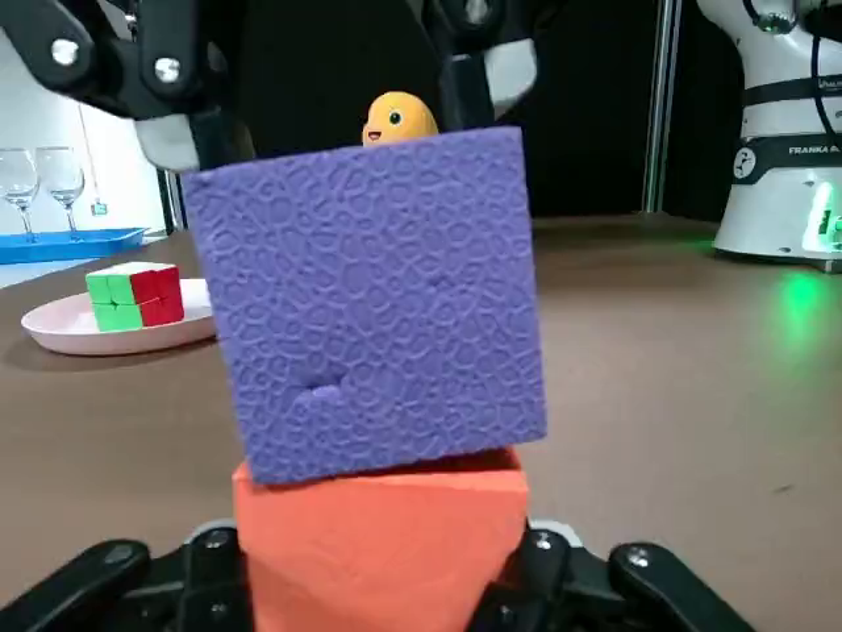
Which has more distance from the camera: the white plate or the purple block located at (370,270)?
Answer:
white plate
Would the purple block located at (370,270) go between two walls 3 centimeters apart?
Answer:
no
